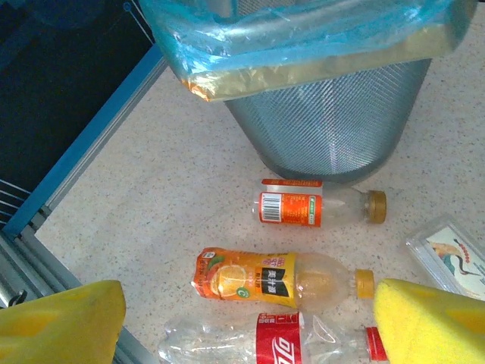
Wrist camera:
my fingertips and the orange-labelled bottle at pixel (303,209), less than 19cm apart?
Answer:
No.
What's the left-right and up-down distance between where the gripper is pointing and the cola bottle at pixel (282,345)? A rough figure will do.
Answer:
Right 4cm; down 20cm.
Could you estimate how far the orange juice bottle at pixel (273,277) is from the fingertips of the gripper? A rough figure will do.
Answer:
About 24cm.
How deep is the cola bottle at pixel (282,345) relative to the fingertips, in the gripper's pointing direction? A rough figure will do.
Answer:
About 12cm.
